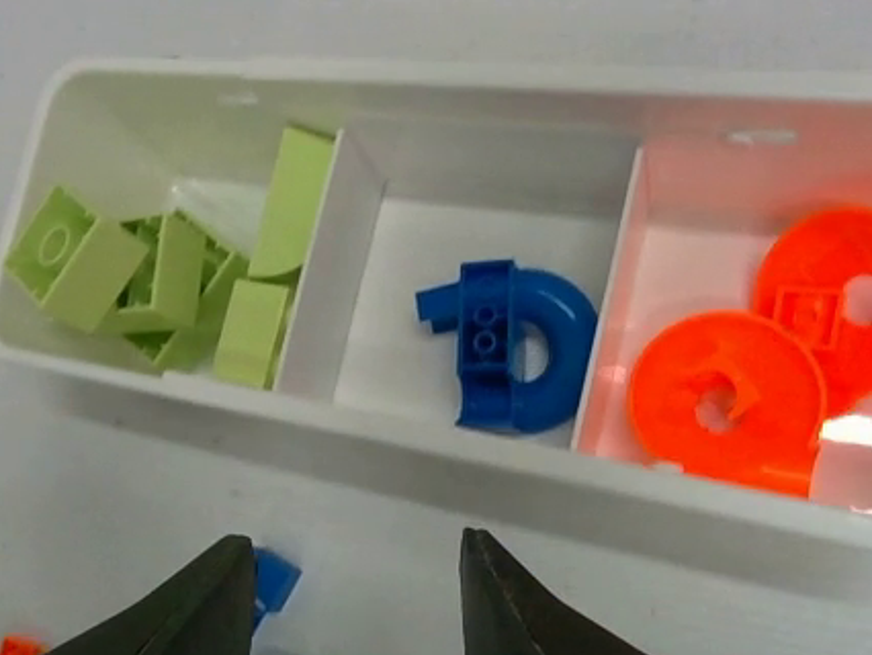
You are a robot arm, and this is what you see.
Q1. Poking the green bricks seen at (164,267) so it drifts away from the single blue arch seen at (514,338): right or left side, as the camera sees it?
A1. right

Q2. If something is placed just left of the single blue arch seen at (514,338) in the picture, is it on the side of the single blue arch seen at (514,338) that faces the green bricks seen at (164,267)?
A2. yes

